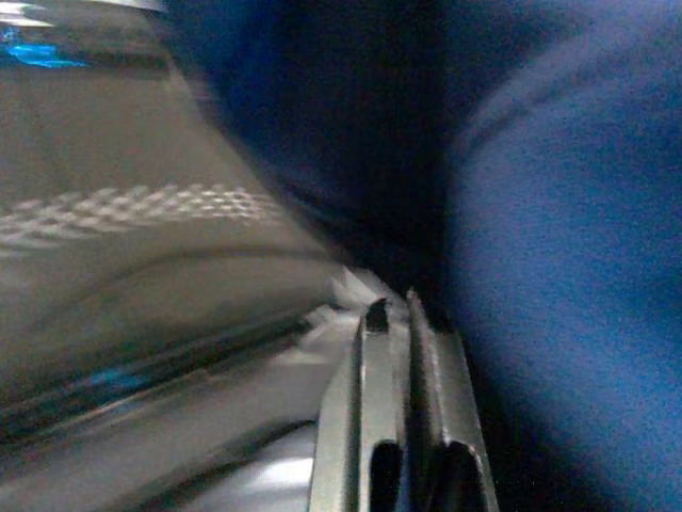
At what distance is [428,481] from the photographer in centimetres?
6.6

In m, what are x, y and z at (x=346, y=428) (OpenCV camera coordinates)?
(0.000, 0.028, 0.070)

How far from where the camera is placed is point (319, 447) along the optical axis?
0.069m

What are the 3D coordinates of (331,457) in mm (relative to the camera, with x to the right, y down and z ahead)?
(-2, 31, 67)

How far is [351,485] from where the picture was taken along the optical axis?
0.063 m

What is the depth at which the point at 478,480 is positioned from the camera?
0.206ft

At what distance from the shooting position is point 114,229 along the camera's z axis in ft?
0.947

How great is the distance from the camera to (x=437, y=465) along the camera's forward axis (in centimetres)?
6.5

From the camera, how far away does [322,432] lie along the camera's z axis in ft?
0.232

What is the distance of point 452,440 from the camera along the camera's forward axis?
0.213 ft

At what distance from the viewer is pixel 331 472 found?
2.55 inches

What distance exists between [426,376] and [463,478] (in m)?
0.017

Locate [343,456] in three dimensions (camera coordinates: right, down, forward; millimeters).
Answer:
(0, 31, 66)
